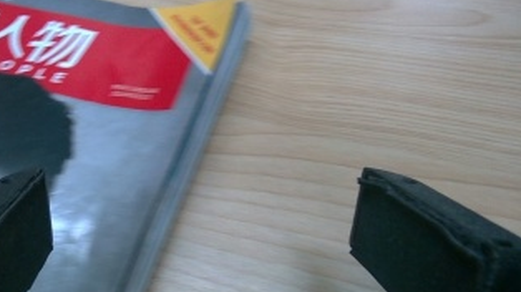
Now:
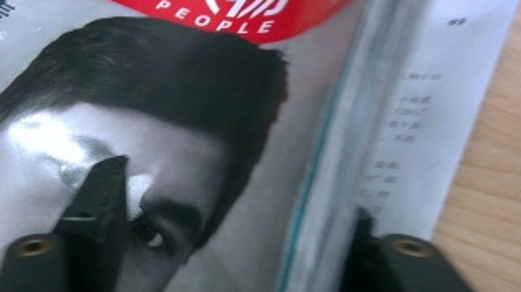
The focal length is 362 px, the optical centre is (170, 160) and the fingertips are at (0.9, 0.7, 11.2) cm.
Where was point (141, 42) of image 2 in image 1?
out of view
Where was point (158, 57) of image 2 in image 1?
out of view
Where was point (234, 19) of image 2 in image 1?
[32, 63]
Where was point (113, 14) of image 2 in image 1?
out of view
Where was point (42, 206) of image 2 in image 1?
out of view
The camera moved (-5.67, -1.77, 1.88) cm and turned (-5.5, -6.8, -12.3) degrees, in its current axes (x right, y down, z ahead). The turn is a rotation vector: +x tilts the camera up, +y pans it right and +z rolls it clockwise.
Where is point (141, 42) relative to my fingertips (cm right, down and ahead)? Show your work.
In image 1: out of view, so can't triangulate
Depth by eye ≈ 13.4 cm
Right of the camera = (x − centre x) × depth / focal length = (141 − 170) × 13.4 / 362 = -1.1 cm
Down from the camera = (y − centre y) × depth / focal length = (42 − 160) × 13.4 / 362 = -4.4 cm
From the fingertips = (right, down, depth) − fingertips = (-1.1, -4.4, 13.4) − (0.9, 0.7, 11.2) = (-2.0, -5.1, 2.2) cm
Between the fingers? no
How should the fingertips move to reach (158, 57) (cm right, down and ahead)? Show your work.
In image 1: out of view, so can't triangulate
Depth by eye ≈ 12.7 cm
Right of the camera = (x − centre x) × depth / focal length = (158 − 170) × 12.7 / 362 = -0.4 cm
Down from the camera = (y − centre y) × depth / focal length = (57 − 160) × 12.7 / 362 = -3.6 cm
From the fingertips = (right, down, depth) − fingertips = (-0.4, -3.6, 12.7) − (0.9, 0.7, 11.2) = (-1.3, -4.3, 1.5) cm
Between the fingers? no
